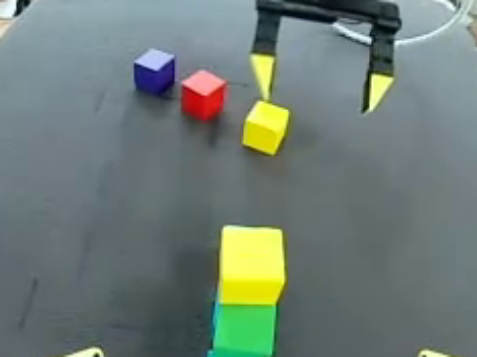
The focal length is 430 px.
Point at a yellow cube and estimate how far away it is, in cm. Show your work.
Location: (250, 278)
Opposite edges: (252, 228), (252, 303)
Size in the image = 303 − 228 = 75 px
Actual size ≈ 3.8 cm
Depth = focal length × actual size / size in the image = 430 × 3.8 / 75 = 21.8 cm
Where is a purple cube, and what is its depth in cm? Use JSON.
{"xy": [155, 65], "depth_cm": 39.0}
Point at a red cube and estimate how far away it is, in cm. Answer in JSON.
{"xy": [201, 90], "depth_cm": 37.6}
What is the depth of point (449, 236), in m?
0.350
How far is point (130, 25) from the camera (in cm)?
48.9
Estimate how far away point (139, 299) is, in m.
0.280
